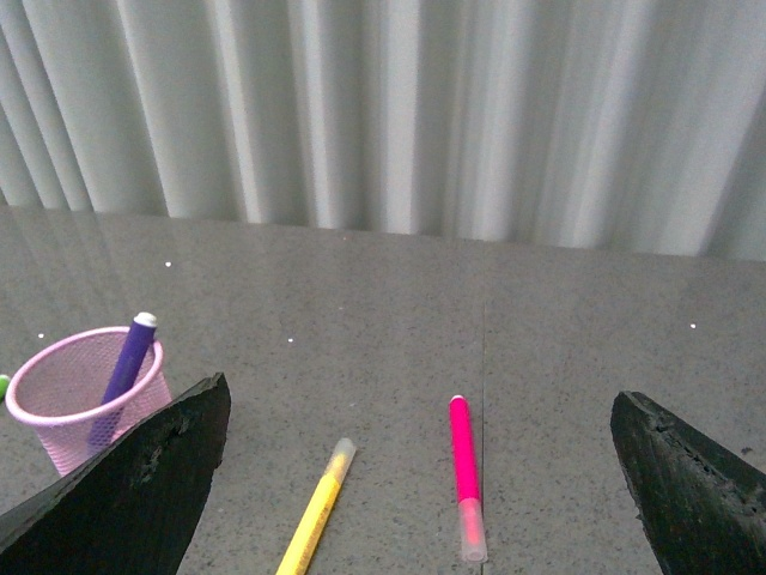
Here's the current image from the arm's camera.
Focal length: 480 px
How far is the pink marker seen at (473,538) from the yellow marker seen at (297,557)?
Approx. 4.3 inches

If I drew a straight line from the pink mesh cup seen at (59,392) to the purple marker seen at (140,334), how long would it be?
Approx. 2.9 inches

